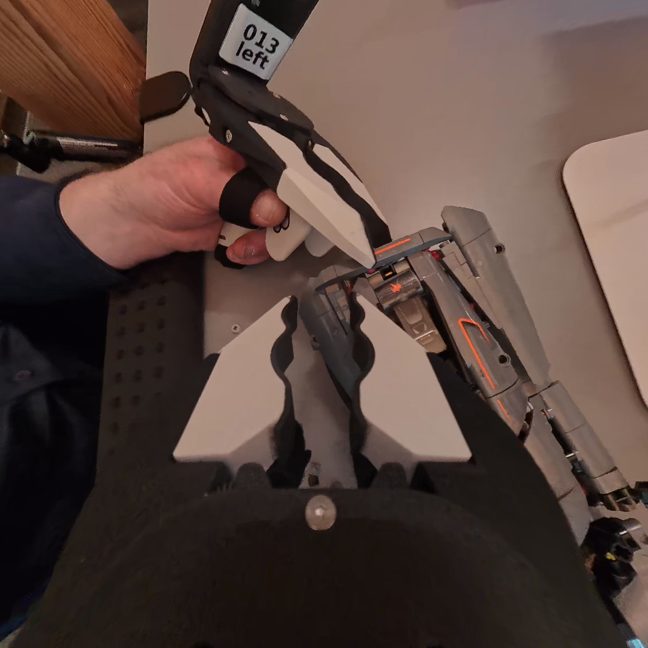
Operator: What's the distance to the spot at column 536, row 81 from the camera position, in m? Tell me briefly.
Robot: 0.246 meters.
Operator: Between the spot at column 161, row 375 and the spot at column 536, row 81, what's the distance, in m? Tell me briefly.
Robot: About 0.427 meters apart.
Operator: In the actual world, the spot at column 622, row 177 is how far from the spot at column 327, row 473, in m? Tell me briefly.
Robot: Straight line: 0.328 meters.
